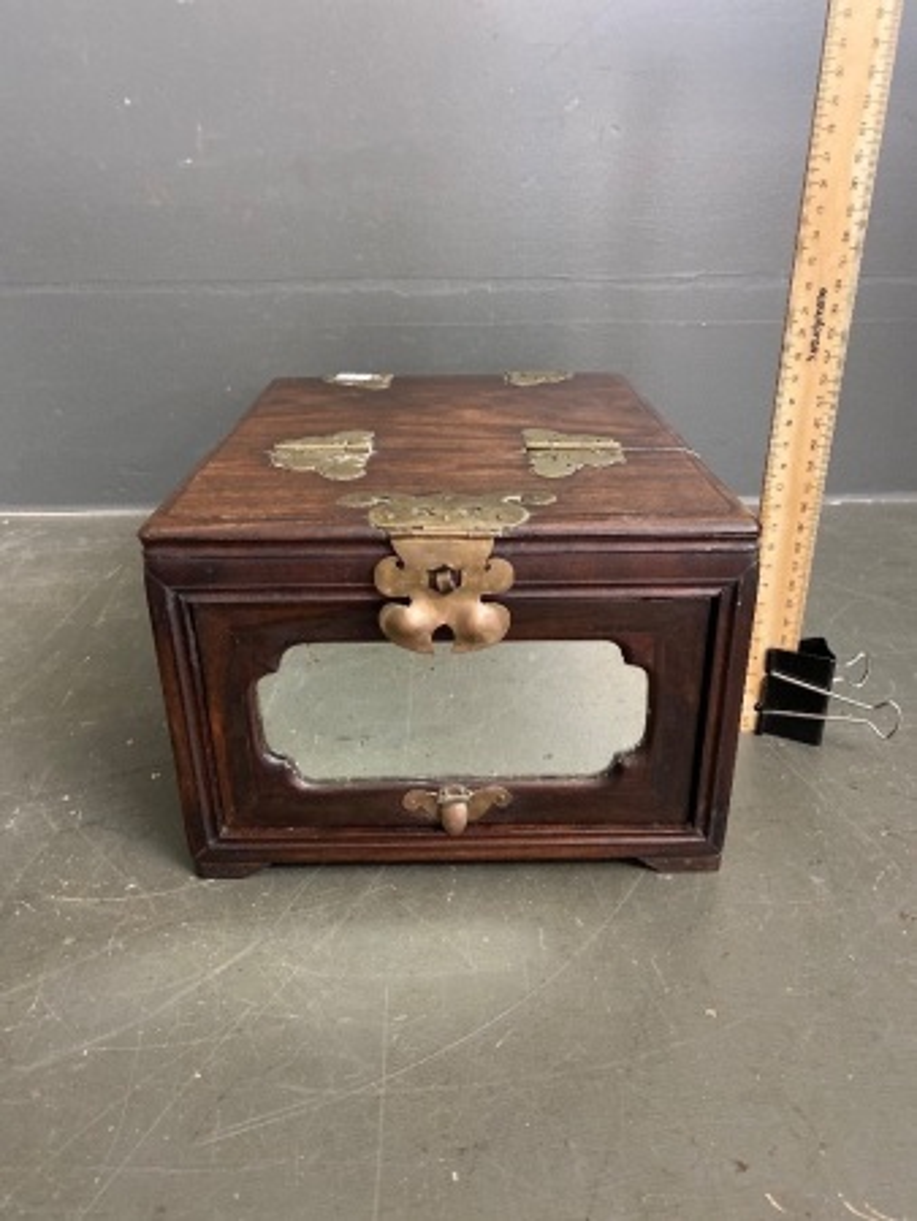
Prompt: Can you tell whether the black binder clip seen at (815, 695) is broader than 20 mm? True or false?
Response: true

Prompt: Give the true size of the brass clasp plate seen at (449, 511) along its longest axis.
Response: approximately 82 mm

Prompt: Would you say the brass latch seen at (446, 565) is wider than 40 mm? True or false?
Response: true

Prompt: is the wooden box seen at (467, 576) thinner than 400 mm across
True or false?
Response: true

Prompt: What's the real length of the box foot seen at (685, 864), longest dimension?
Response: approximately 34 mm

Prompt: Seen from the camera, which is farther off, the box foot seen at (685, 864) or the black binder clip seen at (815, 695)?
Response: the black binder clip

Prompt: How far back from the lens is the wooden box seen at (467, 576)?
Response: approximately 483 mm

